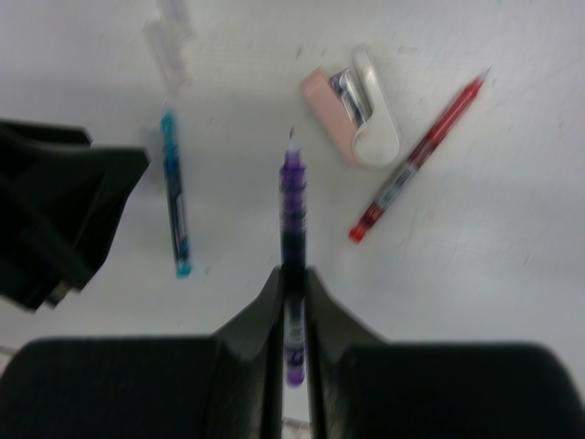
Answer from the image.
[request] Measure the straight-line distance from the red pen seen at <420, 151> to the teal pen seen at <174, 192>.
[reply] I'd say 16.4 cm.
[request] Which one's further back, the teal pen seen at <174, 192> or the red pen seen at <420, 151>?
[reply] Probably the teal pen.
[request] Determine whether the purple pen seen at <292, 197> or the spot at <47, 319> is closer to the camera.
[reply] The purple pen seen at <292, 197>.
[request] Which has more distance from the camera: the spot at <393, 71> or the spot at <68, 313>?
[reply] Looks like the spot at <68, 313>.
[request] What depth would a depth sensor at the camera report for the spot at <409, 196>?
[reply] Depth: 22.5 cm.
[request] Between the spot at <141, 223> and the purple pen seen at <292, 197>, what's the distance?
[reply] About 18.4 cm, straight-line.
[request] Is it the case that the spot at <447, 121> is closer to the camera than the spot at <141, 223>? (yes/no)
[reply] yes
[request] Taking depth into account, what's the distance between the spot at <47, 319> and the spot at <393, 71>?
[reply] Roughly 33.5 cm.
